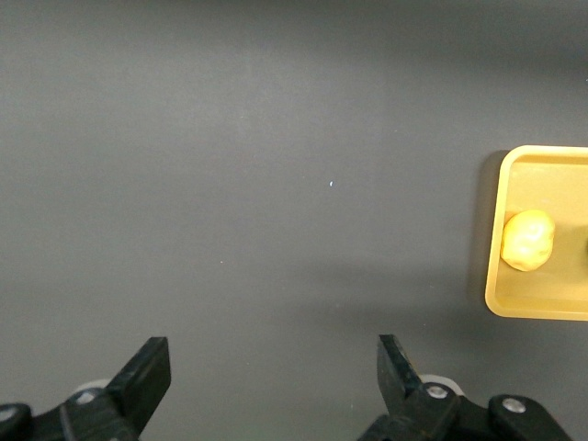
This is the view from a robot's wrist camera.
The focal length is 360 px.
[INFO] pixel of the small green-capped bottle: not in frame
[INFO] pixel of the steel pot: not in frame
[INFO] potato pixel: <527, 240>
